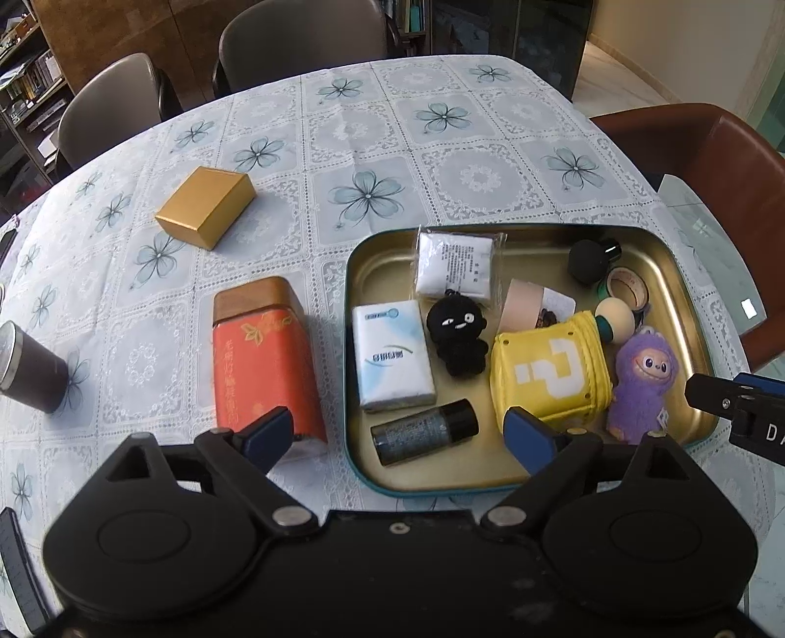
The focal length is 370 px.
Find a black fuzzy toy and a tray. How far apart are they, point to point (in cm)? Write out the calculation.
Black fuzzy toy: at (454, 322), depth ~ 25.6 cm
Tray: at (535, 249), depth ~ 31.9 cm
Offset in the image plane ~ 11.1 cm
Depth offset = 31.9 - 25.6 = 6.3 cm
Straight-line distance = sqrt(offset in the image plane**2 + depth offset**2) = sqrt(11.1**2 + 6.3**2) = 12.8 cm
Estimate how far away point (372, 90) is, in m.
0.479
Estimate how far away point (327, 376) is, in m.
0.282
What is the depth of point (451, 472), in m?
0.242
